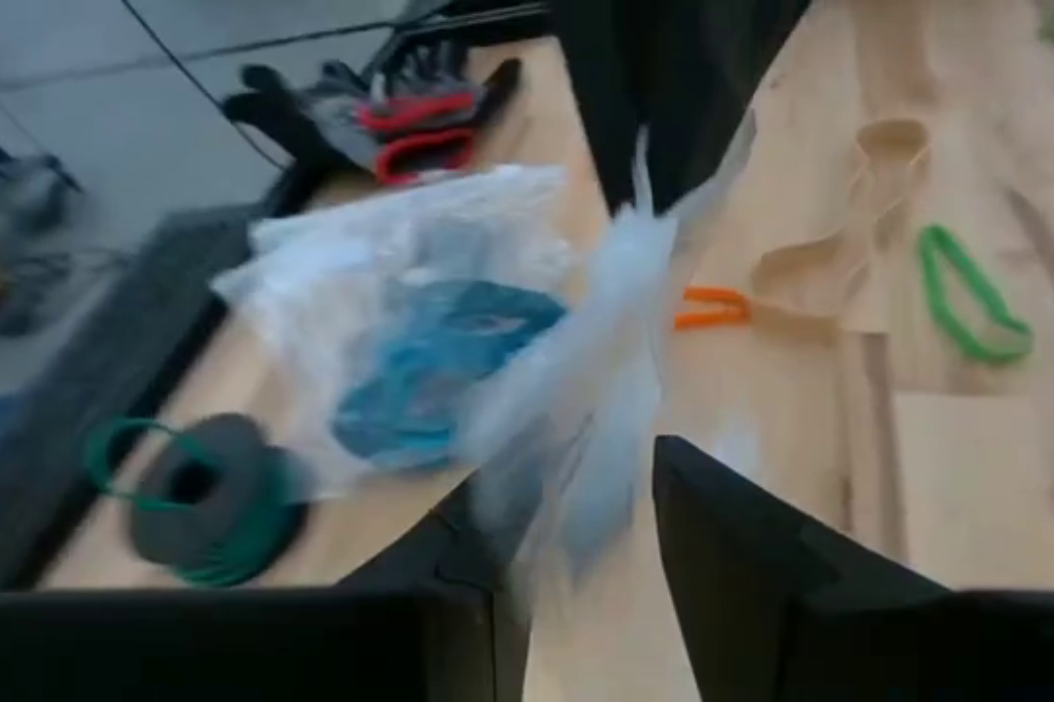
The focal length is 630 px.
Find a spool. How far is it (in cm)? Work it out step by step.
Pixel: (192, 509)
Endpoints: (127, 531), (272, 446)
Apparent size = √((272 − 127)² + (531 − 446)²) = 168 px
Real size ≈ 6.6 cm
Distance = focal length × real size ÷ apparent size = 630 × 6.6 ÷ 168 = 24.8 cm
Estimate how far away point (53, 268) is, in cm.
202.3
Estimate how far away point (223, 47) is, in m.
2.935
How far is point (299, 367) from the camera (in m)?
0.323
